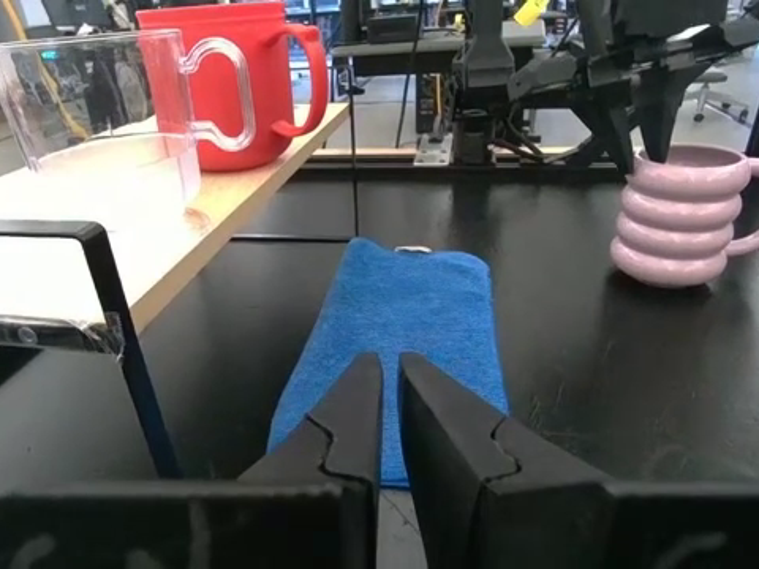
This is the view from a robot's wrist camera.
Q1. I'm about to grab the cup at (94, 89). How wide is it? Roughly is fine.
A1. 9 cm.

Q2. Out of the red mug at (252, 24) and the cup at (94, 89), which one is the farther away?
A2. The red mug.

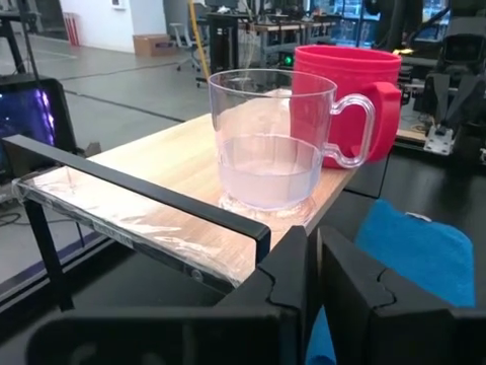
Q3. Out of the red mug at (361, 70) and the cup at (275, 105), which one is the farther away?
A3. The red mug.

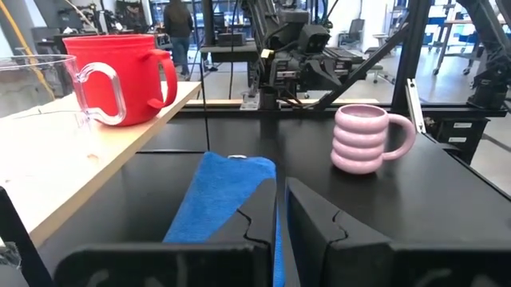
Q4. Out of the red mug at (126, 52) and the handle at (396, 119), which one is the farther away?
A4. The handle.

